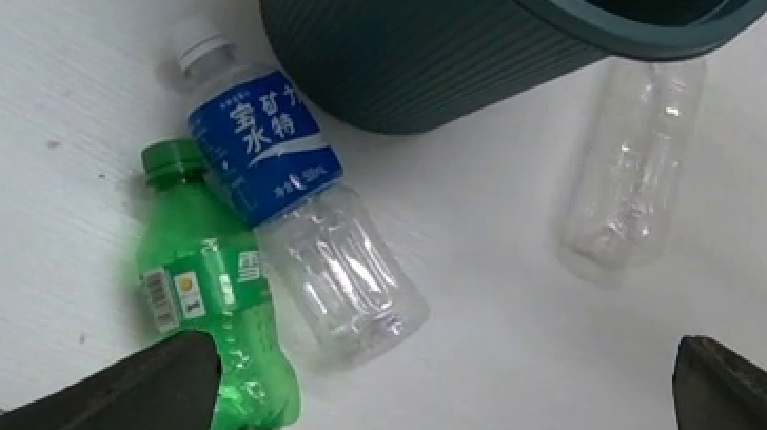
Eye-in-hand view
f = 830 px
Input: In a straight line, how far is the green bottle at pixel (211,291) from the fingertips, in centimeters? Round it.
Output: approx. 29 centimeters
